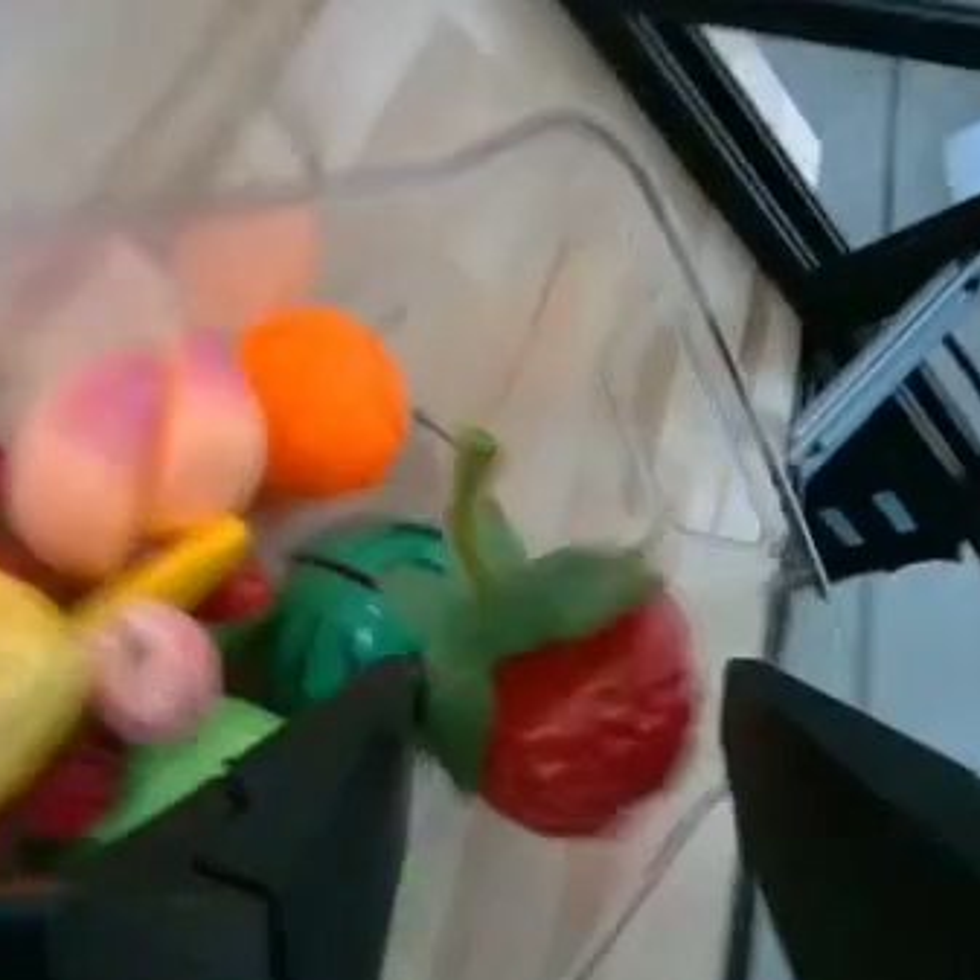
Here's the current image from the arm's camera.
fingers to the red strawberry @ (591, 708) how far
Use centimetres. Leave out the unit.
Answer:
0.8
